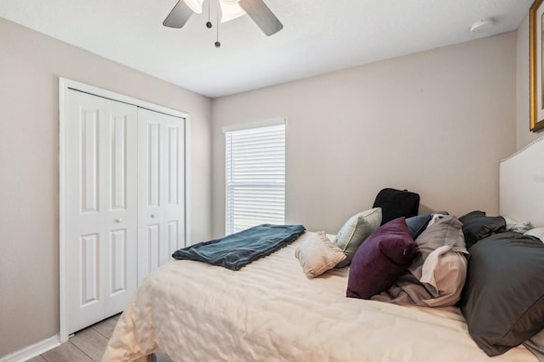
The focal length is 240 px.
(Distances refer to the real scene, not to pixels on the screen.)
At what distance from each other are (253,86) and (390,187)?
2.06m

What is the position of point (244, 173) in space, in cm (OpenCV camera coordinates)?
(-39, -11, 339)

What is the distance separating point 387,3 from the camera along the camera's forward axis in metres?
1.63

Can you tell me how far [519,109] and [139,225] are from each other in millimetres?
3675

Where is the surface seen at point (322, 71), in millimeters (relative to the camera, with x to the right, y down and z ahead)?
(572, -1240, 2705)

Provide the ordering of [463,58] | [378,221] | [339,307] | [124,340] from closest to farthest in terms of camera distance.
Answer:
[339,307] → [124,340] → [378,221] → [463,58]

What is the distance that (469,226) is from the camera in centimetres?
151

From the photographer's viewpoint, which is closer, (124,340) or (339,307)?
(339,307)

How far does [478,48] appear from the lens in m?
2.07

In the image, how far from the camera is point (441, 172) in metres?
2.22

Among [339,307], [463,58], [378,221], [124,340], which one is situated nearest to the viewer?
[339,307]

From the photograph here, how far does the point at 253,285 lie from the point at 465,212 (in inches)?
78.1

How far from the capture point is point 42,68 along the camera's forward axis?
1978 millimetres

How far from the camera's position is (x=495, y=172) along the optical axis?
2035 millimetres

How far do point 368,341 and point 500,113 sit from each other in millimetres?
2226

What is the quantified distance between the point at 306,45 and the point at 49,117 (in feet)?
7.61

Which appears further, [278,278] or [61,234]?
[61,234]

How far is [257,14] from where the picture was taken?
4.64ft

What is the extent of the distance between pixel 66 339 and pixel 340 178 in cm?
296

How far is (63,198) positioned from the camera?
6.79ft

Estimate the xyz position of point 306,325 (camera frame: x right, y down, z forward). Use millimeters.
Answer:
(149, 613, 1030)

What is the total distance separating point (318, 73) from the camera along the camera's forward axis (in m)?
2.75

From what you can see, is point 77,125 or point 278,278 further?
point 77,125
